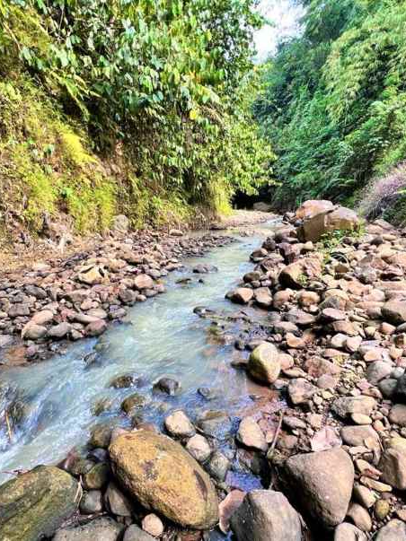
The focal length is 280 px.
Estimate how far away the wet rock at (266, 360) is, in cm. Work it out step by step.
Endpoints: (265, 341), (265, 384)
True size ≈ 30.7 cm
Apparent size = 384 - 341 = 43 px
Depth = focal length · true size / apparent size = 280 · 30.7 / 43 = 199.9 cm
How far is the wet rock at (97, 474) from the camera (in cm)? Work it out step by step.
Endpoints: (82, 476), (109, 476)
True size ≈ 13.8 cm
Apparent size = 109 - 82 = 27 px
Depth = focal length · true size / apparent size = 280 · 13.8 / 27 = 143.1 cm
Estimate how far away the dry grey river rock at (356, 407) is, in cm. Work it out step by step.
Endpoints: (330, 409), (377, 403)
True size ≈ 26.3 cm
Apparent size = √((377 - 330)² + (409 - 403)²) = 47 px
Depth = focal length · true size / apparent size = 280 · 26.3 / 47 = 156.7 cm
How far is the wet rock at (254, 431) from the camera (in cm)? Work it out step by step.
Endpoints: (252, 416), (252, 449)
True size ≈ 18.1 cm
Apparent size = 449 - 416 = 33 px
Depth = focal length · true size / apparent size = 280 · 18.1 / 33 = 153.6 cm
